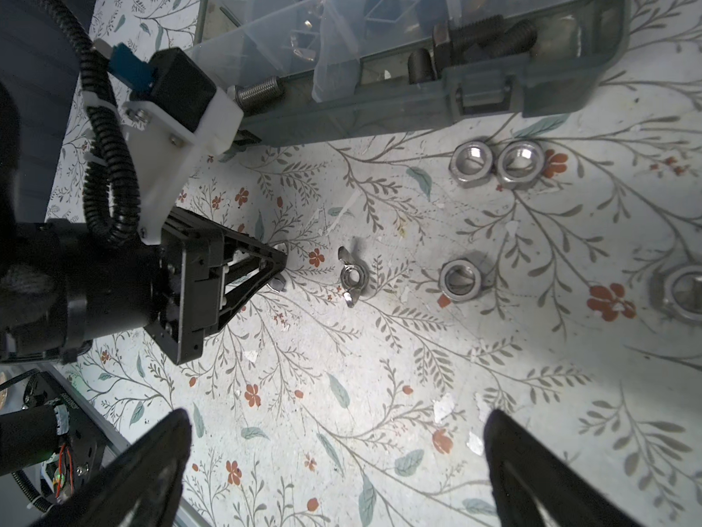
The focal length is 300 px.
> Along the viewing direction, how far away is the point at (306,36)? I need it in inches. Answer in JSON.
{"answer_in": 8.4}
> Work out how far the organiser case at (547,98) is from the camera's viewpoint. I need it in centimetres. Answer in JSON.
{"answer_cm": 15.3}
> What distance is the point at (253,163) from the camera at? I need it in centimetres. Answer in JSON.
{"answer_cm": 27.8}
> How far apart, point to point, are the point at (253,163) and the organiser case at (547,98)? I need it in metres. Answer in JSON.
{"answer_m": 0.232}
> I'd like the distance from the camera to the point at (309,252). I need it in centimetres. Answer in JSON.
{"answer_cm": 24.1}
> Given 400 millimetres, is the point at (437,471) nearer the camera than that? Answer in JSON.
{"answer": true}
